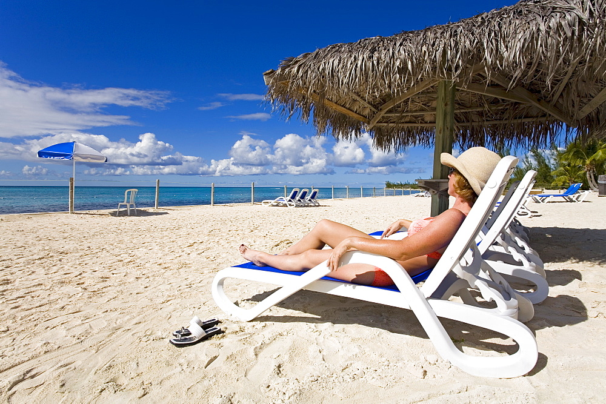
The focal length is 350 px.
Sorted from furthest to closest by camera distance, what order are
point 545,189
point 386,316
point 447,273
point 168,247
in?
point 545,189 → point 168,247 → point 386,316 → point 447,273

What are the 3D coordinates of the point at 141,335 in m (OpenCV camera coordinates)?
(-0.98, 0.81, 2.09)

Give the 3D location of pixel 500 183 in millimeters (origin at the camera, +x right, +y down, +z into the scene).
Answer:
(902, -83, 1579)

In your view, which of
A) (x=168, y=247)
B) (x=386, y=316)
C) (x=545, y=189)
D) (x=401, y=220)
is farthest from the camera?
(x=545, y=189)

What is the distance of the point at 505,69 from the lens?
336 cm

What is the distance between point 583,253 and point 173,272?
4642 mm

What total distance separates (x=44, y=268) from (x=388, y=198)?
22.1m

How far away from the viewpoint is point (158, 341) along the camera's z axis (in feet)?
6.58

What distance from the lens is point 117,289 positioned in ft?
10.0

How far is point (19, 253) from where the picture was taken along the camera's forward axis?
4.47 meters

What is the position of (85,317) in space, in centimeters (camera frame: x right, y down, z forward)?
(-151, 81, 240)

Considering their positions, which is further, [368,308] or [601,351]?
[368,308]

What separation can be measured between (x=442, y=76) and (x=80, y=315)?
388cm

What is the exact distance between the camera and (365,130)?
6.58 m

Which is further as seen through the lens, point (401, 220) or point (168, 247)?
point (168, 247)

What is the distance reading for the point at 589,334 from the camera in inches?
79.5

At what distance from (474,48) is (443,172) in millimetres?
1461

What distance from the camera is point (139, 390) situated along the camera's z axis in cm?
153

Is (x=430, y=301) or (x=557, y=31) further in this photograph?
(x=557, y=31)

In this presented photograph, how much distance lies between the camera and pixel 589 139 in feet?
17.7

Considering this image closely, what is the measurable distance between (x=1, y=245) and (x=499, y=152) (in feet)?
26.1

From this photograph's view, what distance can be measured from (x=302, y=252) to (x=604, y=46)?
122 inches

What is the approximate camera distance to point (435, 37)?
3408 millimetres
